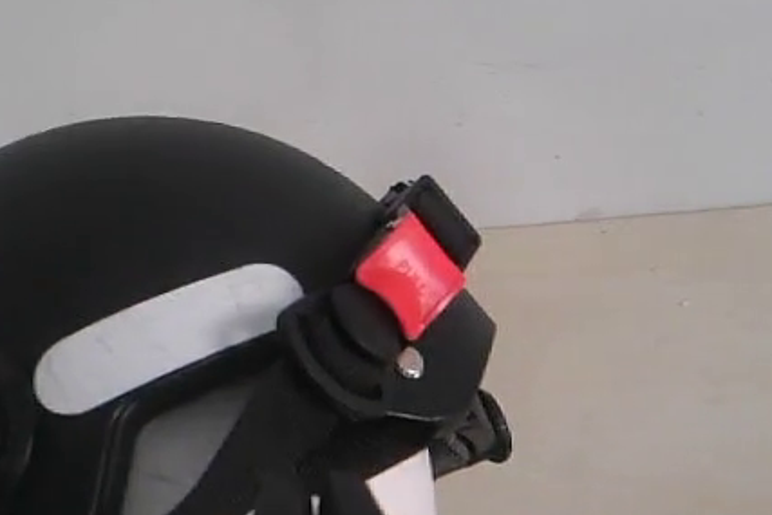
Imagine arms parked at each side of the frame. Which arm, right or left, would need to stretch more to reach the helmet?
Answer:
right
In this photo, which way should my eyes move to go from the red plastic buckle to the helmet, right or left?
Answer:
left
